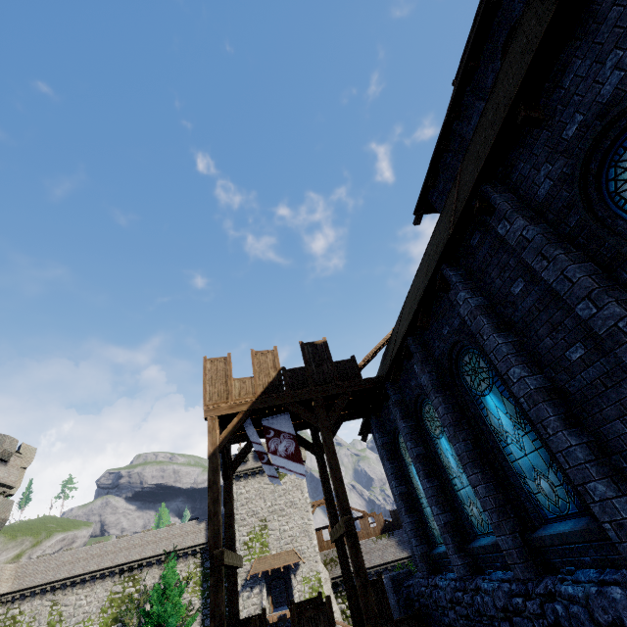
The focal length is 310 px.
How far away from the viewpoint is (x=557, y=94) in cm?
478

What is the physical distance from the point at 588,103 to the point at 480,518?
915cm

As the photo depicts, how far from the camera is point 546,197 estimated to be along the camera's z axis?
518 centimetres

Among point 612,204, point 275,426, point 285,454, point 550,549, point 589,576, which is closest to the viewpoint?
point 612,204

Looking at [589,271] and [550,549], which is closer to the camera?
[589,271]

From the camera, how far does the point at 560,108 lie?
4.76 metres

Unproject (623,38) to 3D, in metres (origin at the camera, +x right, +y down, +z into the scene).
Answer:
(3.87, -3.43, 3.91)

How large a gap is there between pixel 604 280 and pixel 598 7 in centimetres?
360

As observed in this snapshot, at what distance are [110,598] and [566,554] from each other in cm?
4818

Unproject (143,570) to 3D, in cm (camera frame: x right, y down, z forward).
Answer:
(-1967, 2976, 3628)

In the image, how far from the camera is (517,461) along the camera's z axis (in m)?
6.66

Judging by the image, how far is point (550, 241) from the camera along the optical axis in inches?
192

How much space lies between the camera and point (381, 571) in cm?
3572

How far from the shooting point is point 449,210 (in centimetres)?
867

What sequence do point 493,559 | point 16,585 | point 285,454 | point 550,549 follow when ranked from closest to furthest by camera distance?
point 550,549
point 493,559
point 285,454
point 16,585

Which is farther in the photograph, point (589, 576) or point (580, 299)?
point (589, 576)

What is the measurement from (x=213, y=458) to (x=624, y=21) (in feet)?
41.4

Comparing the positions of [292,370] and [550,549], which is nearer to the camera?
[550,549]

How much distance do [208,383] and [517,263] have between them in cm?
1051

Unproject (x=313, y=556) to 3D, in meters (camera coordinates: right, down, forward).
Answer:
(-0.06, 27.69, 35.66)

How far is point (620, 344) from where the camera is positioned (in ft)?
13.2

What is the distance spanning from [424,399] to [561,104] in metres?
8.10

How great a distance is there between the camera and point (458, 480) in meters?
8.98
